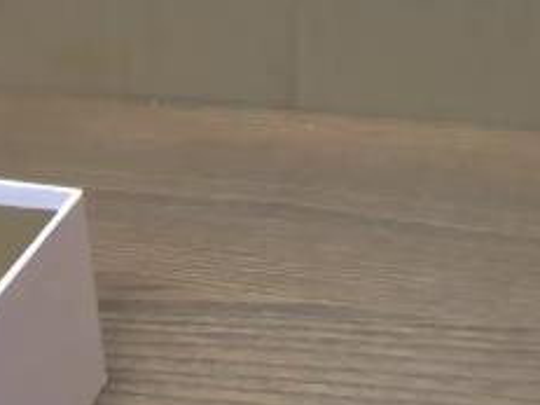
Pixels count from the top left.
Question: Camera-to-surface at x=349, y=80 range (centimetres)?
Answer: 62 cm

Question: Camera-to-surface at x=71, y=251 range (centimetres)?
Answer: 31 cm

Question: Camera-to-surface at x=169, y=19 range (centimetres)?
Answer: 63 cm

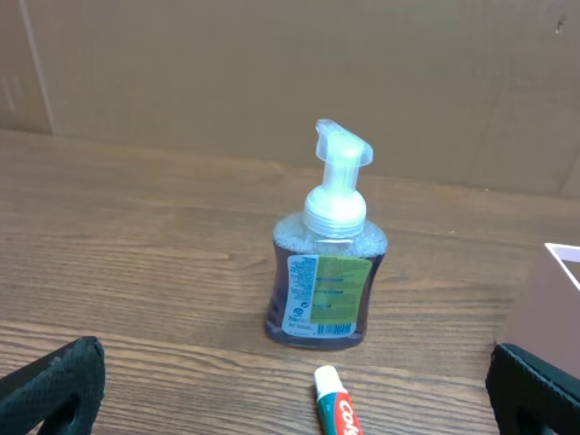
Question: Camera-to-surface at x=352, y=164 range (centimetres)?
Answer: 24 cm

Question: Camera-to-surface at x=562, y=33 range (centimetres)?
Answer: 49 cm

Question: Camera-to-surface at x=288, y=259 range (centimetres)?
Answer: 27 cm

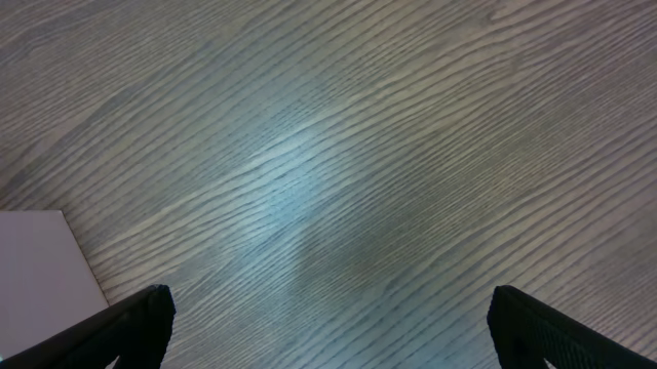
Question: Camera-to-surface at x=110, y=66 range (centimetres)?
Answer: 32 cm

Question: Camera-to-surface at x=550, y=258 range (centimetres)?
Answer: 31 cm

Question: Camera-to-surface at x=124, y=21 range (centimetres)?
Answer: 33 cm

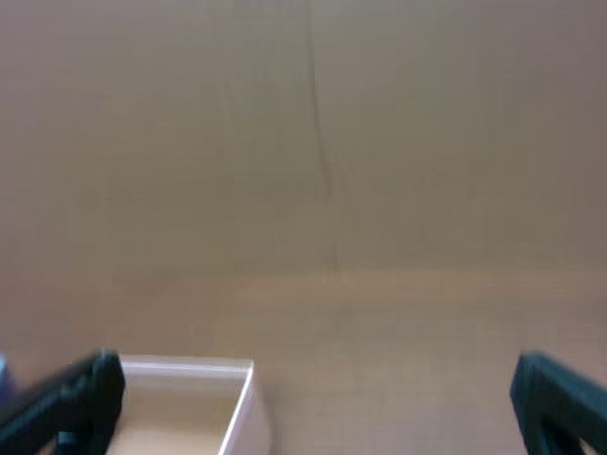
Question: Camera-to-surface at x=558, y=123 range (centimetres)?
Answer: 55 cm

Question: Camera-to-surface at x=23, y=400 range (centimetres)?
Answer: 7 cm

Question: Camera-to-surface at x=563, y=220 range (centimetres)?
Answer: 61 cm

